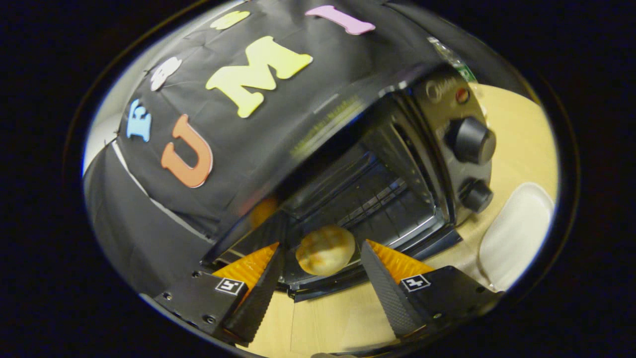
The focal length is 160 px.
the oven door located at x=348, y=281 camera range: 7.5 in
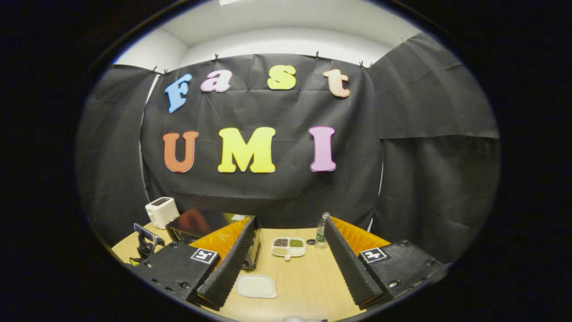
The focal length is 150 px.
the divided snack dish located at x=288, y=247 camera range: 23.3 in
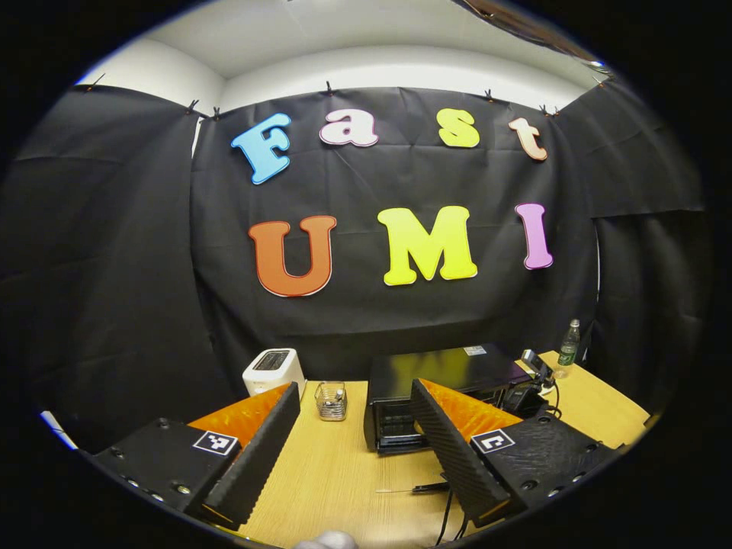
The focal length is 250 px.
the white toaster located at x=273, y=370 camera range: 21.2 in
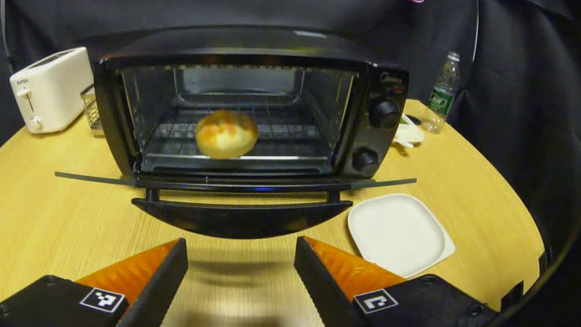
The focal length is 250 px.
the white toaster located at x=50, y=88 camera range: 10.1 in
